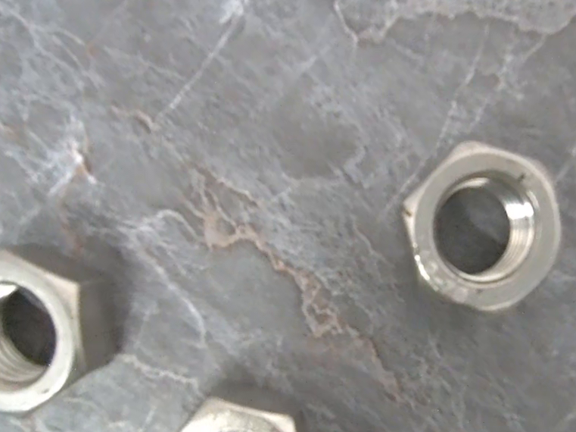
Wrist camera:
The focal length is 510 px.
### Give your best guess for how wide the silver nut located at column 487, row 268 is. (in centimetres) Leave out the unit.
2.5

